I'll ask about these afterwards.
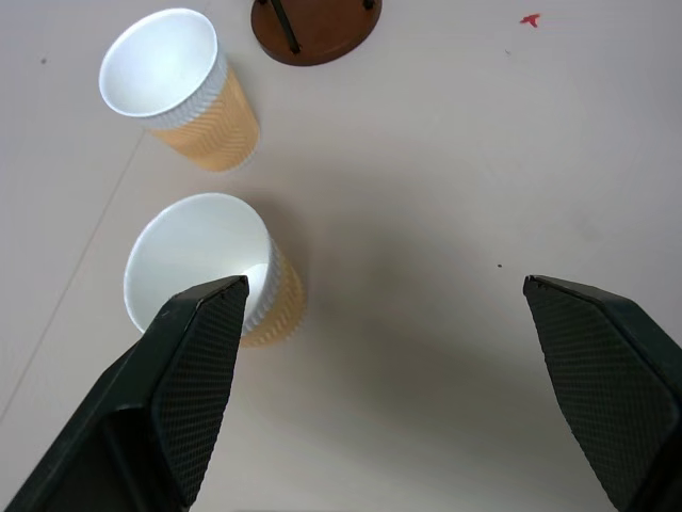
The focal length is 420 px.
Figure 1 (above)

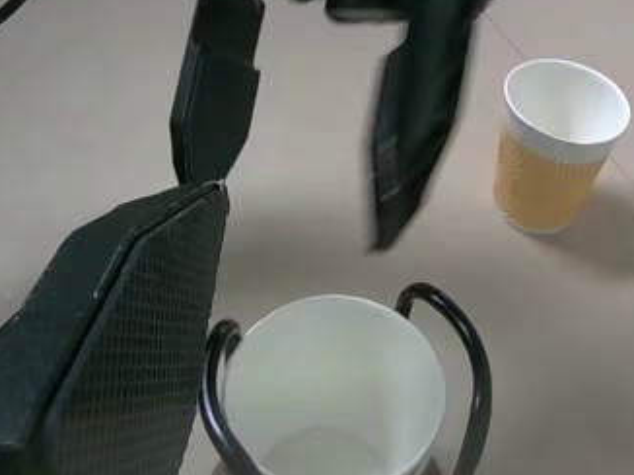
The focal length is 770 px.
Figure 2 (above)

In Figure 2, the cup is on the right.
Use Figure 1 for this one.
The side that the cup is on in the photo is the left.
